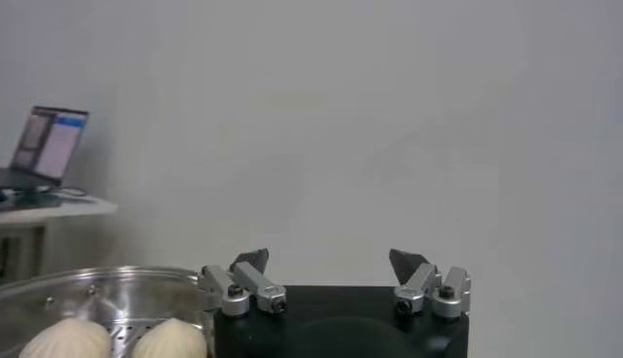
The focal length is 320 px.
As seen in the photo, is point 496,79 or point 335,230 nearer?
point 496,79

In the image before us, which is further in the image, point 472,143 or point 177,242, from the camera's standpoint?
point 177,242

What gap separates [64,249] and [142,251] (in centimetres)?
61.8

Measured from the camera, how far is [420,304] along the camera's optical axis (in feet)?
0.490

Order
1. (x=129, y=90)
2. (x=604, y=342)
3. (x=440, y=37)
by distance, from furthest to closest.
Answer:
(x=129, y=90) → (x=440, y=37) → (x=604, y=342)

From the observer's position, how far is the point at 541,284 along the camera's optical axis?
38.2cm

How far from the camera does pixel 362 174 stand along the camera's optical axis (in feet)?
1.741

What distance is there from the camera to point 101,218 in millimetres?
1095

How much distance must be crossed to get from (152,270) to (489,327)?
1.520ft

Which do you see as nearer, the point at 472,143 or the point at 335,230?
the point at 472,143

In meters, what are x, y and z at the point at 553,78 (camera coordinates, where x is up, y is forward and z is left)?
(0.126, 0.388, -0.293)

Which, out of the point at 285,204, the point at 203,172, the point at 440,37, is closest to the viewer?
the point at 440,37

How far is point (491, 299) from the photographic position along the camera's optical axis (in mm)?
413

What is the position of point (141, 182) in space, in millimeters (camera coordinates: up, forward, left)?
(-6, 948, 519)

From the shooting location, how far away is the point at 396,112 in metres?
0.502

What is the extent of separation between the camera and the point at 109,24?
1111 millimetres

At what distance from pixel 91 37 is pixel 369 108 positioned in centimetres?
120.2

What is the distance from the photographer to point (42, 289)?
37.0 cm

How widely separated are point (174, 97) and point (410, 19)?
65.3 centimetres

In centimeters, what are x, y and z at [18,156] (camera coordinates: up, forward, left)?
(8.4, 108.7, 101.8)

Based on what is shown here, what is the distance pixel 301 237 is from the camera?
1.955ft

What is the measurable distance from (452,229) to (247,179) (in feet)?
1.384

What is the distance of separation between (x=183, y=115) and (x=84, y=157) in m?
0.596
